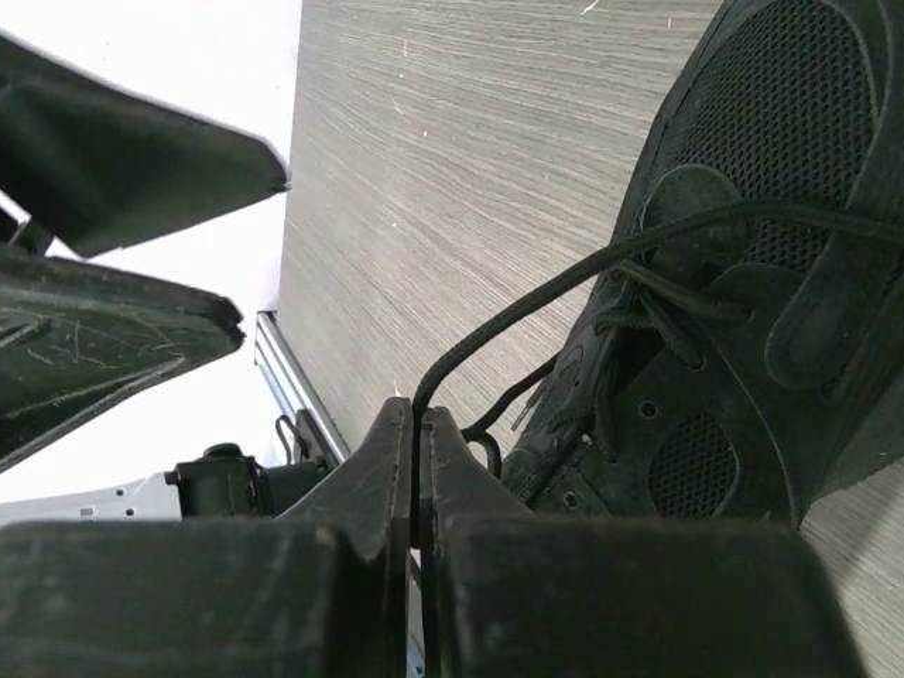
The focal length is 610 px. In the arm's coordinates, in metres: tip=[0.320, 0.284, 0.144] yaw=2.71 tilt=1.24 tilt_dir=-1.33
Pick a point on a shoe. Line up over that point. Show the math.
Shoe: pixel (763, 366)
Where the gripper would land: (562, 398)
Error right in the picture ≈ 0.050 m
Error up in the picture ≈ 0.012 m
Picture right, in the arm's axes = (cos(yaw), sin(yaw)) = (cos(2.71), sin(2.71)) = (-0.908, 0.418)
Picture up, in the arm's axes = (-sin(yaw), cos(yaw)) = (-0.418, -0.908)
Move = error right × picture right + error up × picture up = 0.050 × (-0.908, 0.418) + 0.012 × (-0.418, -0.908) = (-0.050, 0.010) m
New position = tip + move = (0.320, 0.284) + (-0.050, 0.010) = (0.270, 0.294) m
Length of the move = √((-0.050)² + 0.010²) = 0.051 m
Lined up to begin with (within 0.02 m)? 0.051 ≥ 0.02, so no
